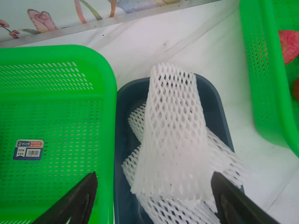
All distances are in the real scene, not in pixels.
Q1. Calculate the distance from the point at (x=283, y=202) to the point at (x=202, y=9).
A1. 38.0 cm.

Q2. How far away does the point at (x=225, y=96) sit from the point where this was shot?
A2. 23.6 cm.

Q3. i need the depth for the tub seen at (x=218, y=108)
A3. 17.4 cm.

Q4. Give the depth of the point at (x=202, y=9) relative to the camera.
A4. 27.5 cm.

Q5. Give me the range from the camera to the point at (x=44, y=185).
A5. 23.3 cm.

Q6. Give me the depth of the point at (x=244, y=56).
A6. 24.8 cm.

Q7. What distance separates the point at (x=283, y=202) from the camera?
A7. 20.2 cm.

